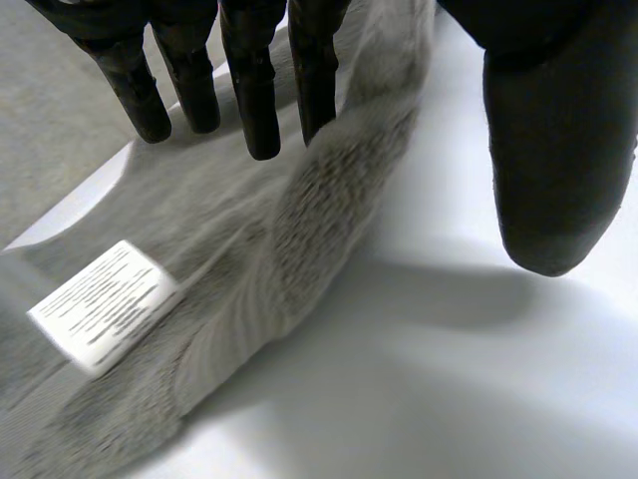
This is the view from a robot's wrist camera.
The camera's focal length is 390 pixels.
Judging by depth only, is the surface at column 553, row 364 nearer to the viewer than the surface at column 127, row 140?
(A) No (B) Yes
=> (B)
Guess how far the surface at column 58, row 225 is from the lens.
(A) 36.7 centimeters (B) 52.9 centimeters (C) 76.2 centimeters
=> (B)
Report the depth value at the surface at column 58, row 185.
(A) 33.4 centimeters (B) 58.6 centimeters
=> (B)
